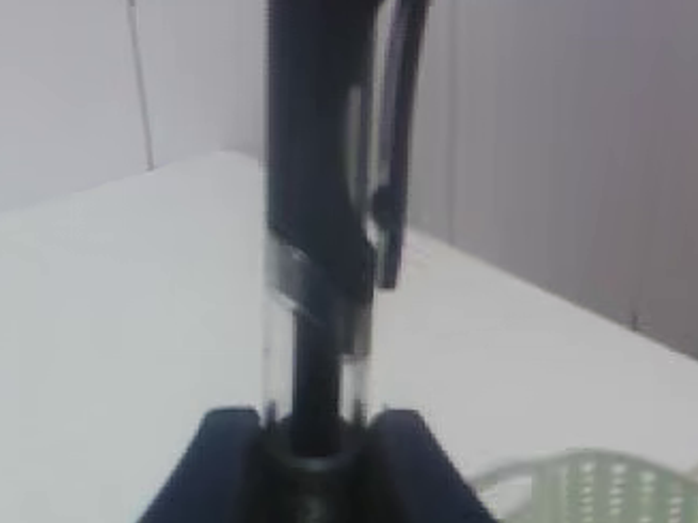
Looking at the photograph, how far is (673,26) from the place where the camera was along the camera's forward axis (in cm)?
139.5

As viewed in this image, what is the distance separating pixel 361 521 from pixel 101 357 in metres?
0.619

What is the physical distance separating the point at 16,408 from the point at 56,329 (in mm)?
95

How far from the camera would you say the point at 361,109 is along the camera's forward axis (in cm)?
9.4

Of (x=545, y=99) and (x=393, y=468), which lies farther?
(x=545, y=99)

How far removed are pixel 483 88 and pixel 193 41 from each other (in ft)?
1.283

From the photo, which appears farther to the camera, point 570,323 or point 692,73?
point 692,73

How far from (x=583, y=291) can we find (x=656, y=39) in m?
0.359

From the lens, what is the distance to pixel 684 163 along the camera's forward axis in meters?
1.537

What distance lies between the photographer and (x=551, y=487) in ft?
1.489

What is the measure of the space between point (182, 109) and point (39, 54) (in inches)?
6.11

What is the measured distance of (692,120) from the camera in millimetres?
1506

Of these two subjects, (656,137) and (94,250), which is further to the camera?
(656,137)

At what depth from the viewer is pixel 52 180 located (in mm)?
936

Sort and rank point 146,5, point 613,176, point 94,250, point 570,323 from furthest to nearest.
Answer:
1. point 613,176
2. point 146,5
3. point 94,250
4. point 570,323

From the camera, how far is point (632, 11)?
52.48 inches

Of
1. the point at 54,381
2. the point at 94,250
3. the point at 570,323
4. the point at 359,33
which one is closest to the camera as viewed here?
the point at 359,33

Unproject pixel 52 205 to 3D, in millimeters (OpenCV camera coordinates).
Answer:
(-268, -50, 934)

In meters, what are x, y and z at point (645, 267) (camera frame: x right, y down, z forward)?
(0.436, 0.008, 1.579)

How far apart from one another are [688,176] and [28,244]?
1.033 metres

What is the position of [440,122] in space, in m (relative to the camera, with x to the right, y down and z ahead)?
(0.105, -0.159, 1.199)

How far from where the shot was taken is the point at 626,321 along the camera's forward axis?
1.601 meters

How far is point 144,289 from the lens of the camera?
79.0 centimetres
